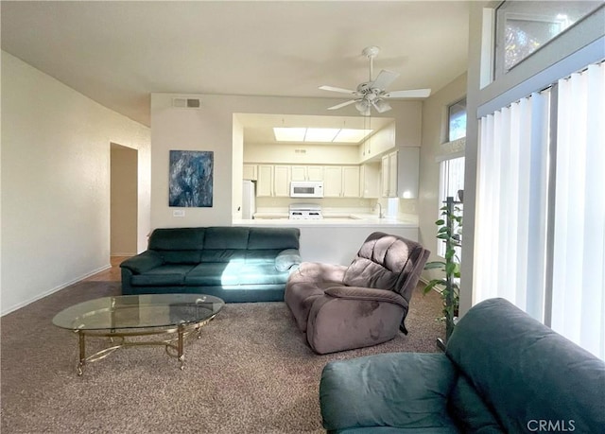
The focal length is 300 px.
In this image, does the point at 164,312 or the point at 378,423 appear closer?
the point at 378,423

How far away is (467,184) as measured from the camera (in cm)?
238

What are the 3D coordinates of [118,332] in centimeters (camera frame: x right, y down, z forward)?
(-139, 87, 229)

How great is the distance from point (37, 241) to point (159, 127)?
2.17 meters

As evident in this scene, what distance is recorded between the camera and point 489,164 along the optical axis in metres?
2.15

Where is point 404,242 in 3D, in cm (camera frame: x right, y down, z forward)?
(100, 25, 297)

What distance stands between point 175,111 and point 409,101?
3635mm

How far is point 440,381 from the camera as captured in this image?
139cm

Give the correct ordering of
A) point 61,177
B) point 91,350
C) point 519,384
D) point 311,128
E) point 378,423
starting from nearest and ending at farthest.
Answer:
point 519,384 < point 378,423 < point 91,350 < point 61,177 < point 311,128

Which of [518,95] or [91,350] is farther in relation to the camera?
[91,350]

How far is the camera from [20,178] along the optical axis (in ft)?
11.5

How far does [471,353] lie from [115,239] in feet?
23.0

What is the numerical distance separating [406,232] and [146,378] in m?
3.96

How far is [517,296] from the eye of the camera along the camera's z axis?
6.09 ft

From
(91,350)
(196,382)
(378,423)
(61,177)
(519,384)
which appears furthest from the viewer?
(61,177)

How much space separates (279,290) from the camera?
12.4 ft

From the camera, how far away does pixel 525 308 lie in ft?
5.87

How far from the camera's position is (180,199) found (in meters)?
4.61

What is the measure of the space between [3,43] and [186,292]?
3230mm

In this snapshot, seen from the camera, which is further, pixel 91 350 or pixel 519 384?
pixel 91 350

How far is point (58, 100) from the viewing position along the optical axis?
4.10 m

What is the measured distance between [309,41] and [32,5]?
234cm

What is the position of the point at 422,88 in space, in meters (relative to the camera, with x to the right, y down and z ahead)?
(1.69, -1.81, 4.26)
